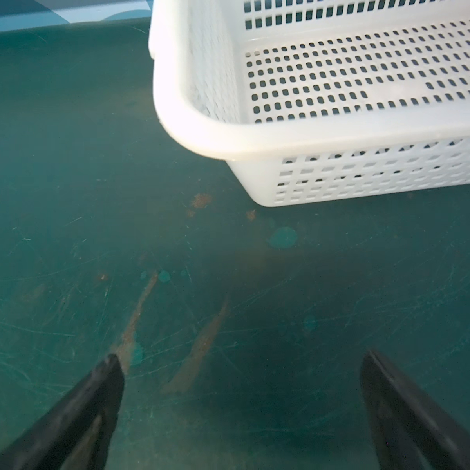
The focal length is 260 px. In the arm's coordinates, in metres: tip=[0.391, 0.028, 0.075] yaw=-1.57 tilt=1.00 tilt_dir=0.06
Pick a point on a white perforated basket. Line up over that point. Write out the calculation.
White perforated basket: at (306, 134)
Where the gripper would land: (242, 373)
Error right in the picture ~ 0.029 m
Error up in the picture ~ 0.063 m
Picture right, in the arm's axes = (cos(yaw), sin(yaw)) = (cos(-1.57), sin(-1.57)) = (0.001, -1.000)
Picture up, in the arm's axes = (-sin(yaw), cos(yaw)) = (1.000, 0.001)
Move = error right * picture right + error up * picture up = 0.029 * (0.001, -1.000) + 0.063 * (1.000, 0.001) = (0.063, -0.029) m
Goal = tip + move = (0.391, 0.028) + (0.063, -0.029) = (0.454, -0.001) m
Length of the move = sqrt(0.063**2 + (-0.029)**2) = 0.069 m
Lined up to begin with (within 0.02 m)? 0.069 >= 0.02, so no
